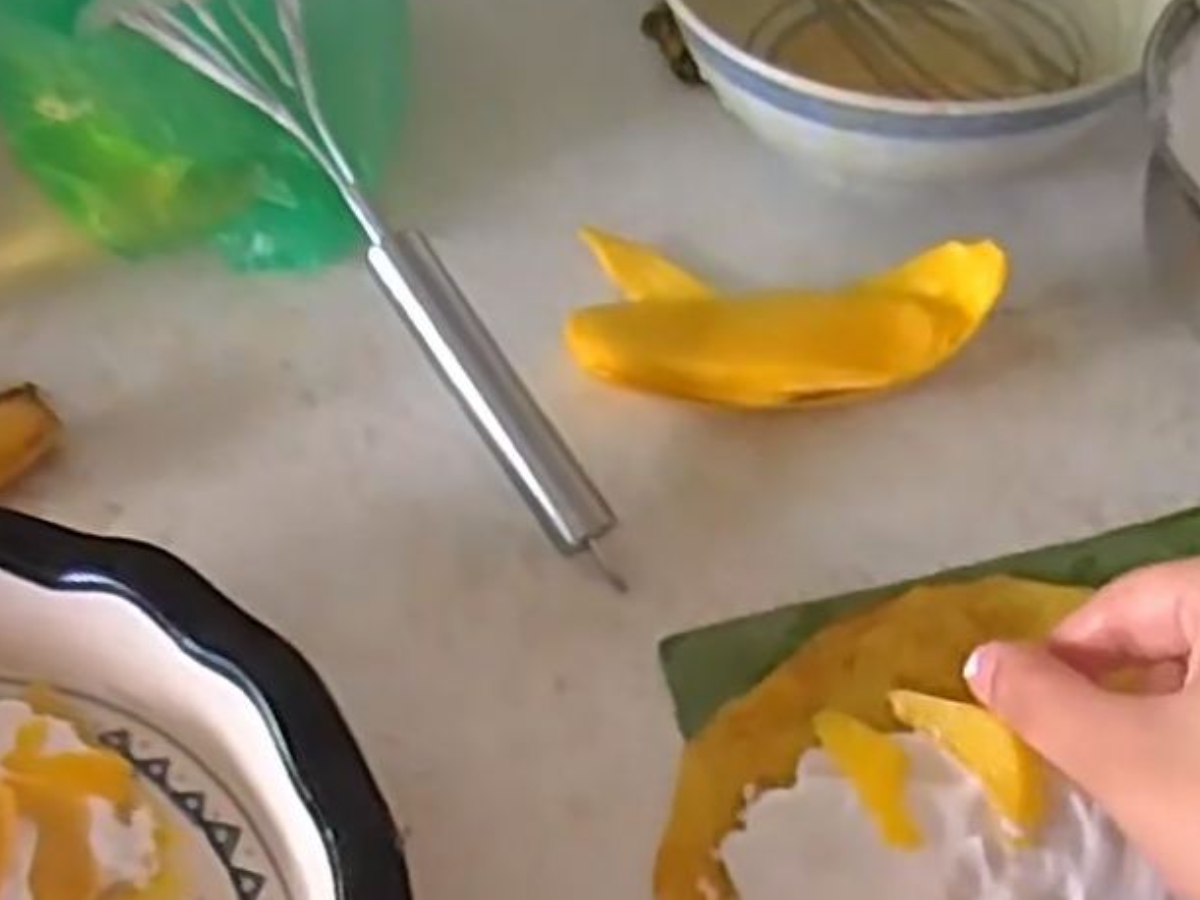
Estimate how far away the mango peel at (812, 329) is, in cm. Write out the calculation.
Edge pixels: (569, 318), (979, 329)
Physical span ≈ 12.5 cm
Span in pixels = sqrt((979 - 569)^2 + (329 - 318)^2) = 410 px
Focal length ≈ 1400 px
Depth = focal length * physical span / span in pixels = 1400 * 12.5 / 410 = 42.7 cm
